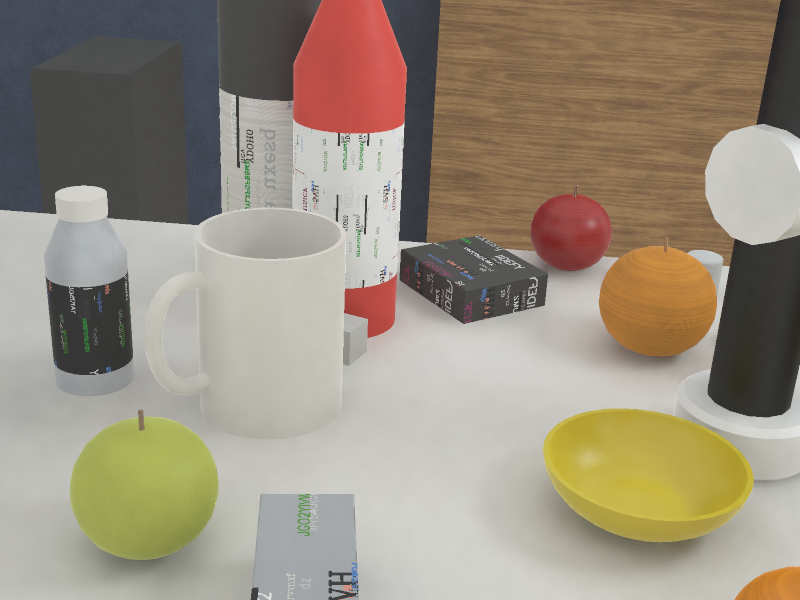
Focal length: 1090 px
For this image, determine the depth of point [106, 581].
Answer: 52.1 cm from the camera.
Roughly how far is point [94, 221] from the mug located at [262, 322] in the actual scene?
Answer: 12.6 cm or so.
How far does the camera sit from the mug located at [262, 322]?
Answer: Estimated at 61.4 cm.
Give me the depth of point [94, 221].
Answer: Maybe 65.1 cm.
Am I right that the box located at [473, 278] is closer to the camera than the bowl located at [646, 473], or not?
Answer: No.
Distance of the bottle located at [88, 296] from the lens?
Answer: Estimated at 65.5 cm.
